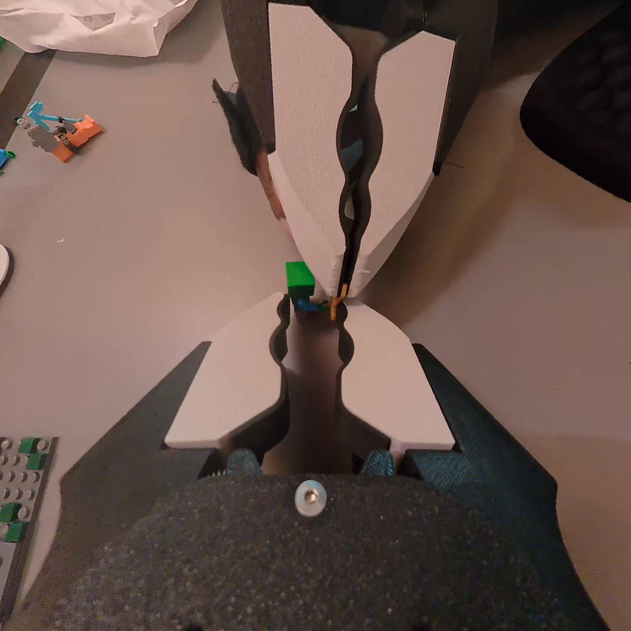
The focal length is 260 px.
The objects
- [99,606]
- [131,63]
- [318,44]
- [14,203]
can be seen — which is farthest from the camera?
[131,63]

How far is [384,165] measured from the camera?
9.3 centimetres

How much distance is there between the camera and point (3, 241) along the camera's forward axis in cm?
21.0

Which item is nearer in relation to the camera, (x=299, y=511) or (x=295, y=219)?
(x=299, y=511)

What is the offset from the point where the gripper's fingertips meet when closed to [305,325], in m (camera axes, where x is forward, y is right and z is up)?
(0.007, -0.005, -0.015)

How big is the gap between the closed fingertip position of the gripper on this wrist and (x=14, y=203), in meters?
0.28

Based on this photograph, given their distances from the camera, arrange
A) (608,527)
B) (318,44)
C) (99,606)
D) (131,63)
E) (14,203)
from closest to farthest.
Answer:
(99,606), (318,44), (608,527), (14,203), (131,63)

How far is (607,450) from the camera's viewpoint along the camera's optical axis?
0.370ft

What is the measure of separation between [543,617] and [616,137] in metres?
0.21

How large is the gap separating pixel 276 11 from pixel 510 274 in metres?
0.15

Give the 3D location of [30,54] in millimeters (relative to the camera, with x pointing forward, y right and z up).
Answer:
(292, -314, 287)

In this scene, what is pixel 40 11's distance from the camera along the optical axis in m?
0.25

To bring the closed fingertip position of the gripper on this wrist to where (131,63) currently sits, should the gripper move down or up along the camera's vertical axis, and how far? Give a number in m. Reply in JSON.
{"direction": "up", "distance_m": 0.234}

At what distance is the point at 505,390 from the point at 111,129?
34.9 cm

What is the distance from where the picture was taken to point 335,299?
4.61 inches

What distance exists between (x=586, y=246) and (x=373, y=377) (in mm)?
148

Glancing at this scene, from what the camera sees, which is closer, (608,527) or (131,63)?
(608,527)

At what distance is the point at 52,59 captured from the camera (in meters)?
0.28

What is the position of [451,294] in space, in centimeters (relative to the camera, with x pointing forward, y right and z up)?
(14.3, 7.4, 1.1)

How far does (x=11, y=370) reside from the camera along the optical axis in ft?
0.56

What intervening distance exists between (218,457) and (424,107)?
12.5cm

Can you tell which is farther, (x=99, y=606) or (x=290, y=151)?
(x=290, y=151)

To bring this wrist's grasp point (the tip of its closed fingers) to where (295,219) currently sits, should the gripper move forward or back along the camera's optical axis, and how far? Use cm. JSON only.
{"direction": "back", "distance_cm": 4.8}

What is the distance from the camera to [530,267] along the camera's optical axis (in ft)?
0.46

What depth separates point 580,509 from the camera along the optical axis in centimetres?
10.9

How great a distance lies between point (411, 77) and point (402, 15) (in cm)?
1.9

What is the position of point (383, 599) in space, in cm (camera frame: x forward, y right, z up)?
(3.8, 1.0, -4.1)
